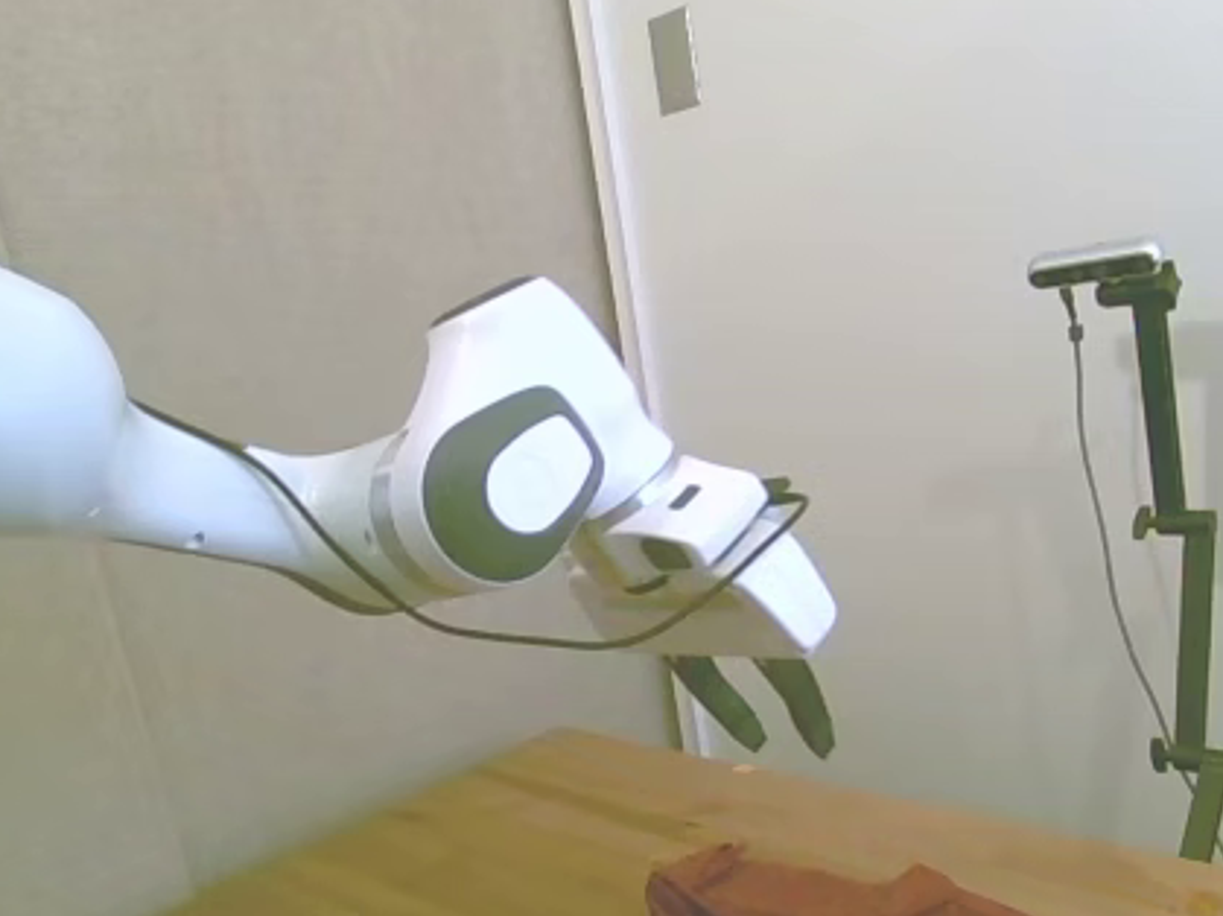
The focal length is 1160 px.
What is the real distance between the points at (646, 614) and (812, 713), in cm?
12.1
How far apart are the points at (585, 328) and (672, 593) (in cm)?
16.7
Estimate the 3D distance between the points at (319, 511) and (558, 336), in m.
0.160
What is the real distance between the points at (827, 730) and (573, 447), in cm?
25.5
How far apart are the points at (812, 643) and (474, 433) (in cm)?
21.4
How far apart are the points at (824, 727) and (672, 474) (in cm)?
19.2
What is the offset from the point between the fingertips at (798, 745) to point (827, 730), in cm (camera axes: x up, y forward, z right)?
1.4, -3.5, 1.6
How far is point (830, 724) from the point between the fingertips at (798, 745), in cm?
4.2
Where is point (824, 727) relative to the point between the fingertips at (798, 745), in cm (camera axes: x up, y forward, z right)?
1.6, -3.8, 1.4
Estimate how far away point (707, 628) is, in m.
0.696
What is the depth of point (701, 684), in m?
0.764
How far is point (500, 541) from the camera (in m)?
0.565
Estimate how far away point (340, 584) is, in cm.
64.7
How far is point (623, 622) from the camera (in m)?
0.757
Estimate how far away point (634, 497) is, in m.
0.641
